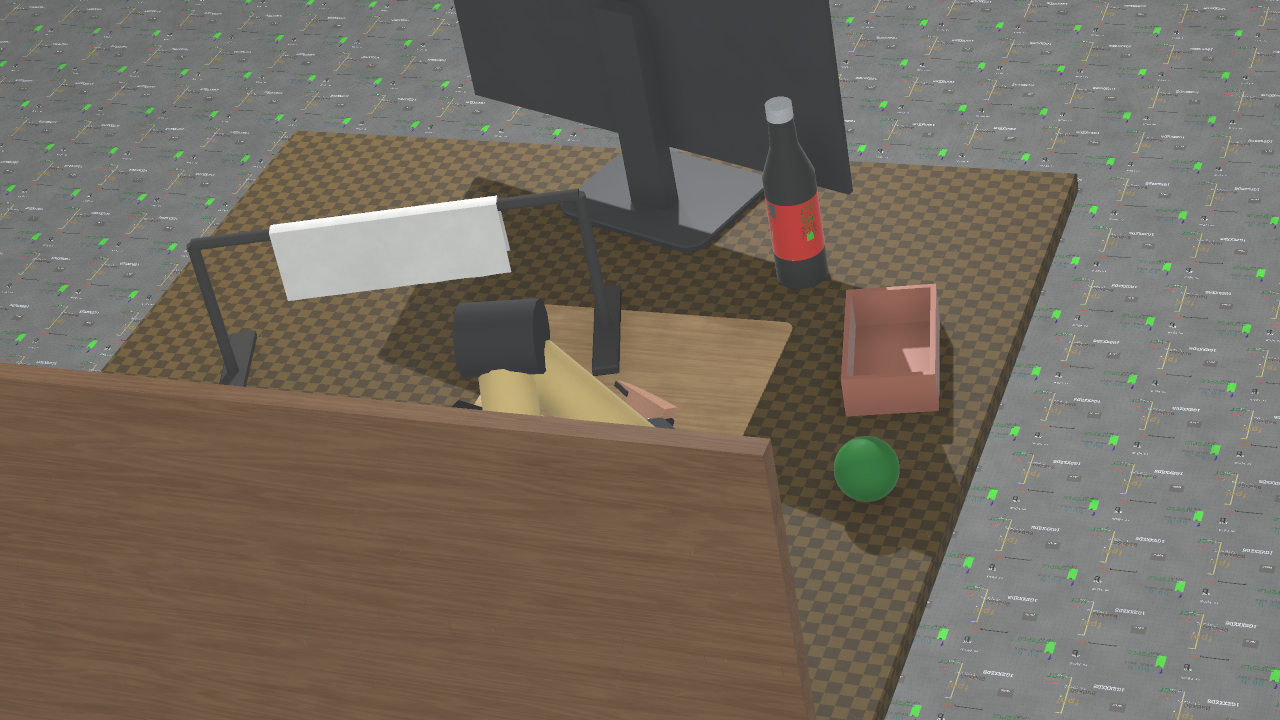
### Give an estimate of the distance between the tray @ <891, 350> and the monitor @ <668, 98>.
44 cm

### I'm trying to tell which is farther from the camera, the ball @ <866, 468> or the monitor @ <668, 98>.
the monitor

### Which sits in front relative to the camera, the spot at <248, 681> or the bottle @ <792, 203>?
the spot at <248, 681>

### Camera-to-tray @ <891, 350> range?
268 cm

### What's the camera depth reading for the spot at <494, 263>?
273 cm

